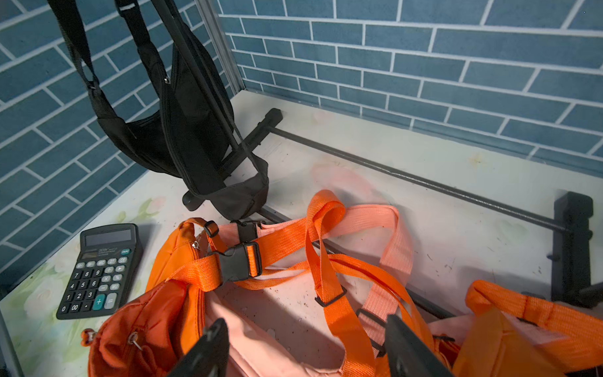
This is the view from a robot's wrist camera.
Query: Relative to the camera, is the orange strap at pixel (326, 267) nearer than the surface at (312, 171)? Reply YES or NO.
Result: YES.
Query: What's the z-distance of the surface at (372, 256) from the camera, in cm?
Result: 34.1 cm.
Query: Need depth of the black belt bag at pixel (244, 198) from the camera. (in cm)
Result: 29.9 cm.
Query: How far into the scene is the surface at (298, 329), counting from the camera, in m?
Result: 0.298 m.
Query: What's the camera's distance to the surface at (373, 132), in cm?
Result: 50.3 cm.
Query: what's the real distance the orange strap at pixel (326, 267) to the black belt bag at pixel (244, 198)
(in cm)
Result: 13.8 cm.
